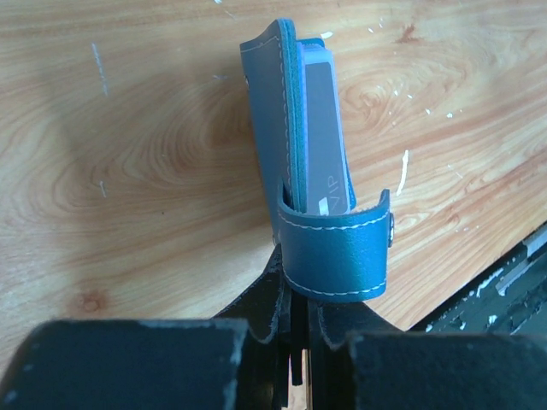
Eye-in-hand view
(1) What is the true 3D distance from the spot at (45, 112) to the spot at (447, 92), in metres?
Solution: The spot at (45, 112) and the spot at (447, 92) sit about 0.267 m from each other.
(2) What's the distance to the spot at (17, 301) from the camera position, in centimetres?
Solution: In camera coordinates, the spot at (17, 301) has a depth of 15.8 cm.
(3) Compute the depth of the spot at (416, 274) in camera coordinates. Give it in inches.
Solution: The spot at (416, 274) has a depth from the camera of 10.5 in.
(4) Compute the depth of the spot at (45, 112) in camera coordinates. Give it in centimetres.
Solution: Looking through the camera, the spot at (45, 112) is about 16.2 cm away.
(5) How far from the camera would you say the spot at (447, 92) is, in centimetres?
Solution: The spot at (447, 92) lies at roughly 28.2 cm from the camera.
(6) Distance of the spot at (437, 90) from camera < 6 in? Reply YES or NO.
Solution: NO.
